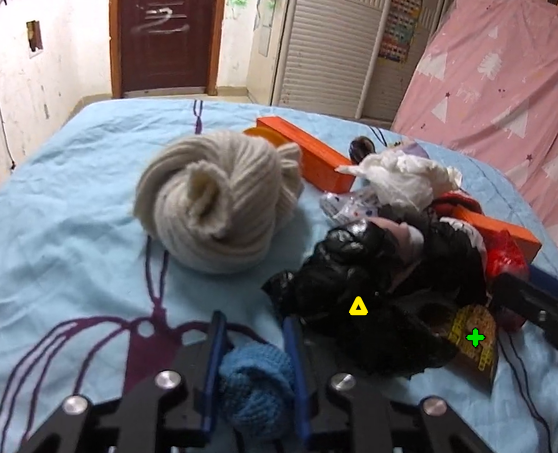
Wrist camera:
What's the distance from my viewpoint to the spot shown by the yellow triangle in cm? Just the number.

10.2

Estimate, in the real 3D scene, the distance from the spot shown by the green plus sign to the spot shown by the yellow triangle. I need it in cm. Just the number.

8.7

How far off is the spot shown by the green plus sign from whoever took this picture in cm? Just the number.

13.0

